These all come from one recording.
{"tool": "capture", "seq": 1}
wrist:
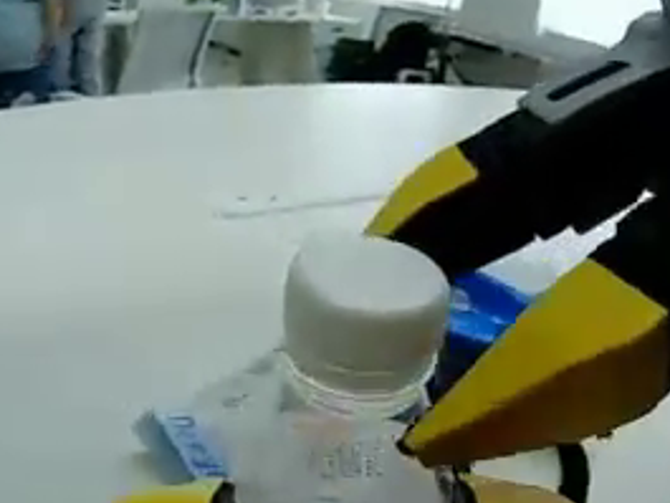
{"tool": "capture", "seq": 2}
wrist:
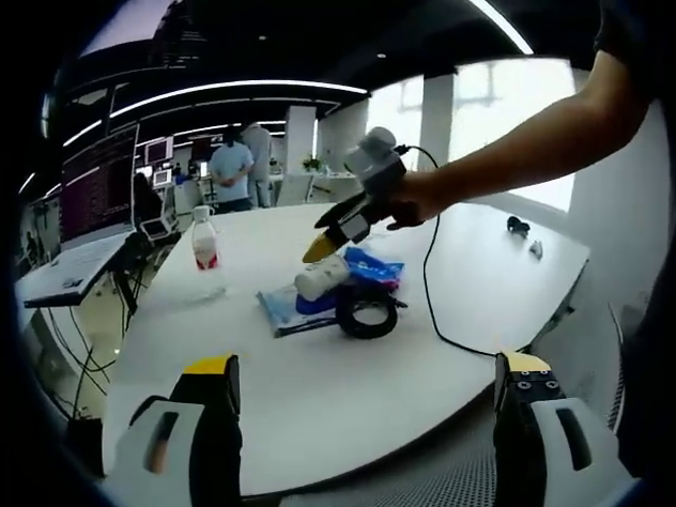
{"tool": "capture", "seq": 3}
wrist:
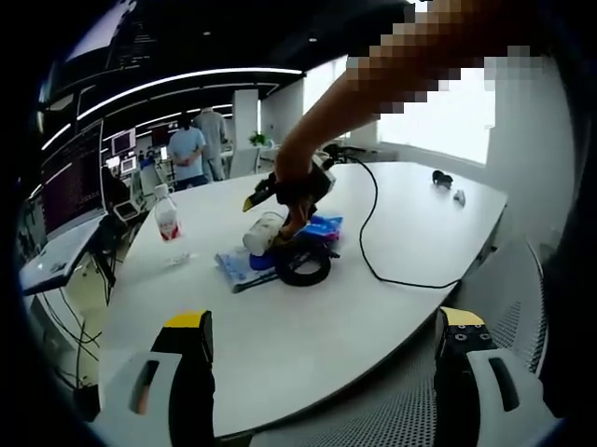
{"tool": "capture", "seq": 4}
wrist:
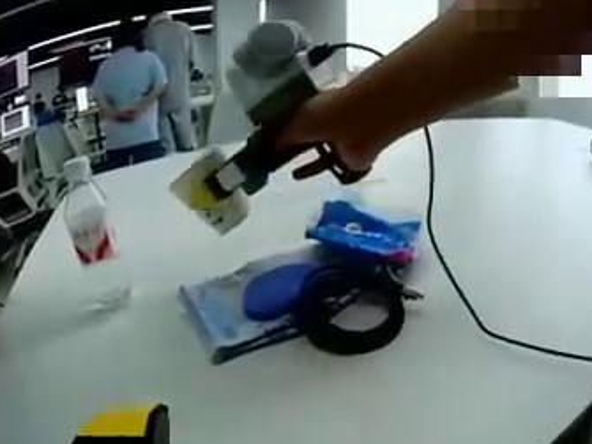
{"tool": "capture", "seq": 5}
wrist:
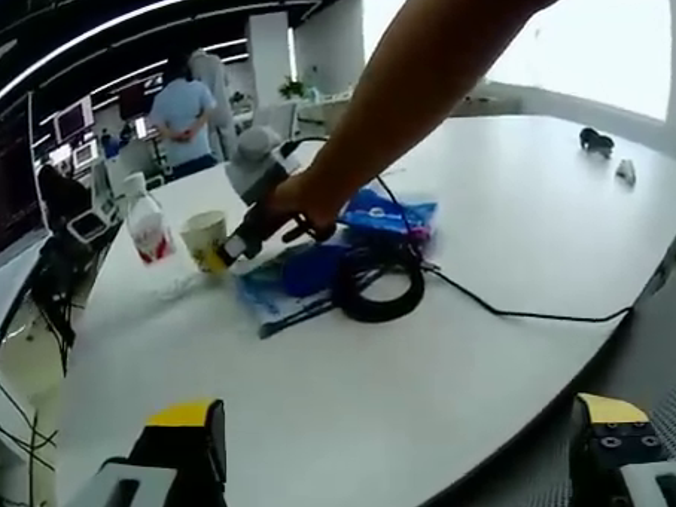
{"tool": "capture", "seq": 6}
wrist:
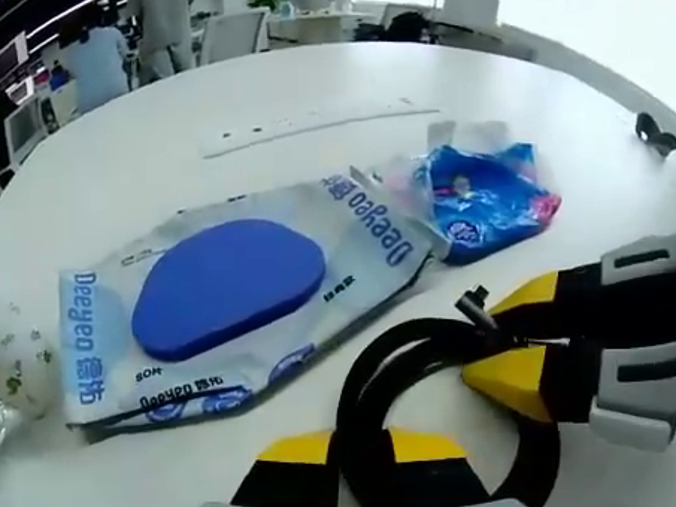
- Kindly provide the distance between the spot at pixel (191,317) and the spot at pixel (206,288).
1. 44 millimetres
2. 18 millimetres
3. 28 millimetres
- 2
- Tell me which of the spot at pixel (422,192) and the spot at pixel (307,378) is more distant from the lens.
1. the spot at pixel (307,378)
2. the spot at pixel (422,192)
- 2
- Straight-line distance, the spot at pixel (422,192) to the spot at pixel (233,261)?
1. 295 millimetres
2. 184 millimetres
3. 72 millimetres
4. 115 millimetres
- 4
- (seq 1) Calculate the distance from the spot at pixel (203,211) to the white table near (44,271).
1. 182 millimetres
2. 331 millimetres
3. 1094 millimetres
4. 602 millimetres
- 1
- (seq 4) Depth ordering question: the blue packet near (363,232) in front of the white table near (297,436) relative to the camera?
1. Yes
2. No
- 2
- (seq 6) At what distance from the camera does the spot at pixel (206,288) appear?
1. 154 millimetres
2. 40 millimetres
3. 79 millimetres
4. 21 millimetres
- 1
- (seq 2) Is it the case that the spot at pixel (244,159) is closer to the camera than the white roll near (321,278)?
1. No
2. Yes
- 1
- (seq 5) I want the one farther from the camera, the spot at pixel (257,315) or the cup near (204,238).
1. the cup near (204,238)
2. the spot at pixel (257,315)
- 1
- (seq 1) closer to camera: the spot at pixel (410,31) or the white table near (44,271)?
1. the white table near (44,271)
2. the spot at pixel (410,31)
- 1
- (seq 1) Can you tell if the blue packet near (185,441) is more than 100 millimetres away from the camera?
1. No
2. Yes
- 2
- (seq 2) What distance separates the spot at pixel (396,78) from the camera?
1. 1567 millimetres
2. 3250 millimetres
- 2
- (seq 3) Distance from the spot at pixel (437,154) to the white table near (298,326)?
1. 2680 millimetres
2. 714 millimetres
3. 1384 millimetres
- 1
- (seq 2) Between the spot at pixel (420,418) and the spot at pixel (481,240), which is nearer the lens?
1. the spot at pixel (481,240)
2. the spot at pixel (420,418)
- 2
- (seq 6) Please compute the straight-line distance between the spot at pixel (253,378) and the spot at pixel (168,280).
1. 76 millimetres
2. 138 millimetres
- 1
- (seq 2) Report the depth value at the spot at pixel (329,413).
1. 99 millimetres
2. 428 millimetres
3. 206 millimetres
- 3
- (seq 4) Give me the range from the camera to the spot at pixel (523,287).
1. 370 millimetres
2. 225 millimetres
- 1
